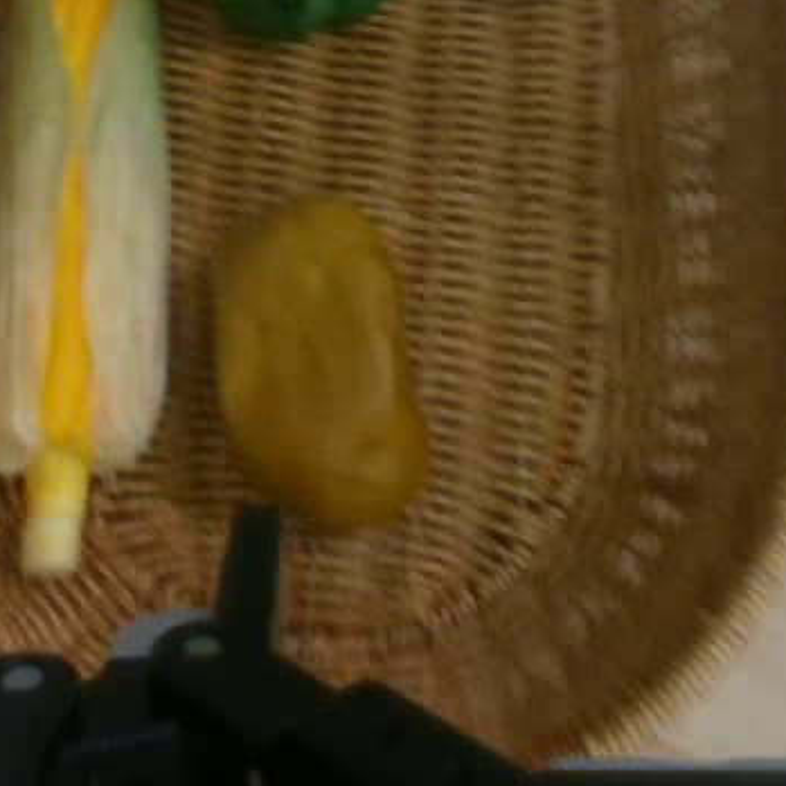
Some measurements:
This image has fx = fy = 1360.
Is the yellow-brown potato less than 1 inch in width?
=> No.
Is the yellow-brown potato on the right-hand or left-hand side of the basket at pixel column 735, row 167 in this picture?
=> Left.
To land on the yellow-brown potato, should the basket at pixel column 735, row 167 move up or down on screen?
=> Down.
